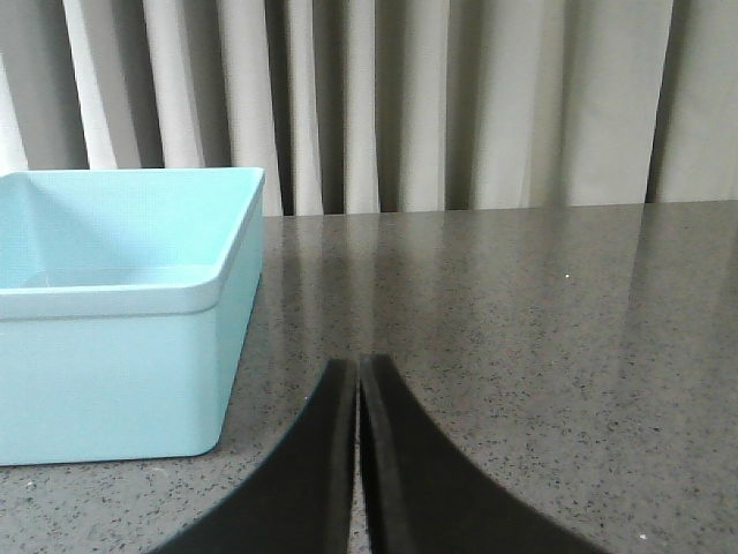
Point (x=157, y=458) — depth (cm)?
30.3
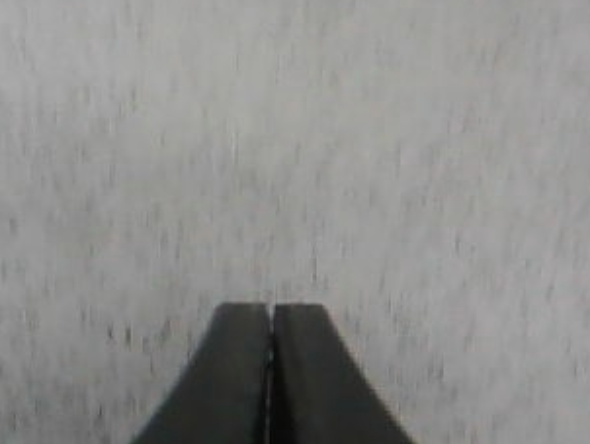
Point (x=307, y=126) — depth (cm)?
36.2
